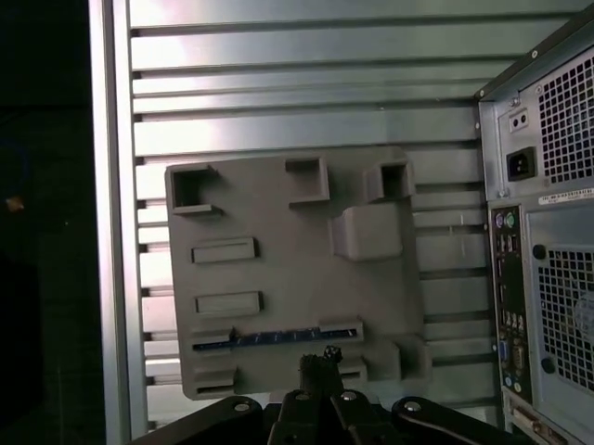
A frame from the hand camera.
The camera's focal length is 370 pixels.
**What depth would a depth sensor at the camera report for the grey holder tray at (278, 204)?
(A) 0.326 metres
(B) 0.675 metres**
(A) 0.326 metres

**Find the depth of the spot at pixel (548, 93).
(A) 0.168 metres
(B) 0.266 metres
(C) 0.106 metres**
(B) 0.266 metres

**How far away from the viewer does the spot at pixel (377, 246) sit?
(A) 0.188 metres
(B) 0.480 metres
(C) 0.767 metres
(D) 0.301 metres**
(A) 0.188 metres

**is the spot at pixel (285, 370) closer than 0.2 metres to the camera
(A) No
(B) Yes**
(A) No

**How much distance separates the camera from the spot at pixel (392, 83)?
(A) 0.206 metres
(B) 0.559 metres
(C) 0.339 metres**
(C) 0.339 metres

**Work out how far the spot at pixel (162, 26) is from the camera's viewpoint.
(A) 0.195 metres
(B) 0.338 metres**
(B) 0.338 metres

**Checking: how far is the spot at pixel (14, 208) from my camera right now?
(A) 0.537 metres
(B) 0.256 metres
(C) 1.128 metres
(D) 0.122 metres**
(C) 1.128 metres

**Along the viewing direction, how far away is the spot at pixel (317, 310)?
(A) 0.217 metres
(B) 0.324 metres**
(B) 0.324 metres

